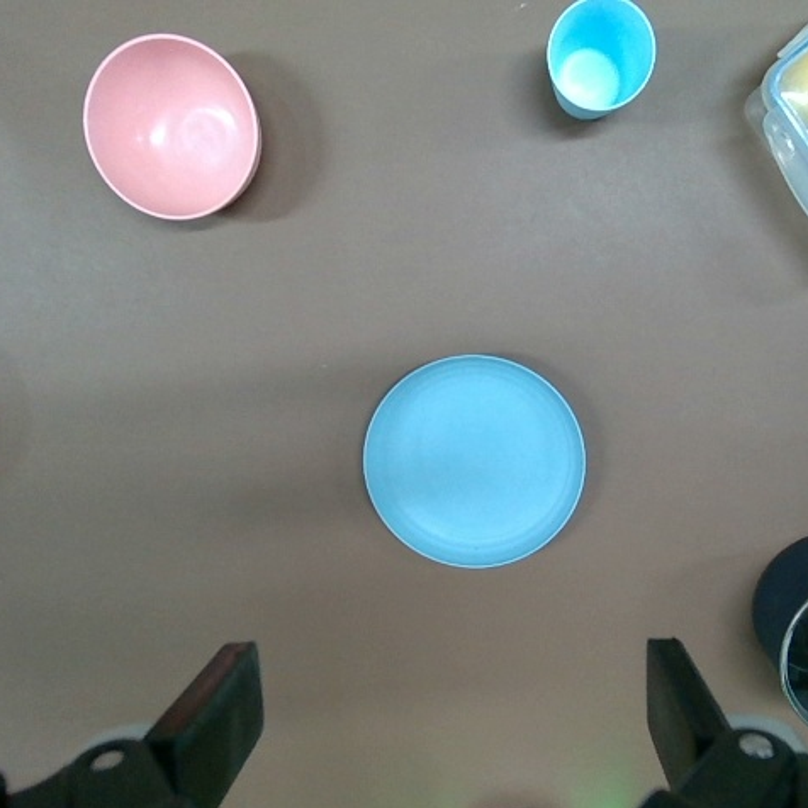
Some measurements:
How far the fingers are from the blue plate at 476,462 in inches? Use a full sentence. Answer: Right now, the blue plate is 17.6 in from the gripper tips.
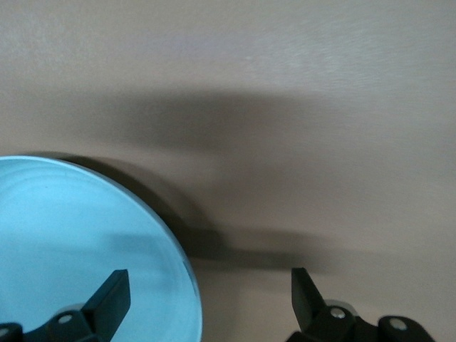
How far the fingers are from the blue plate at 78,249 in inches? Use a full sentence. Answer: Right now, the blue plate at 78,249 is 4.1 in from the gripper tips.
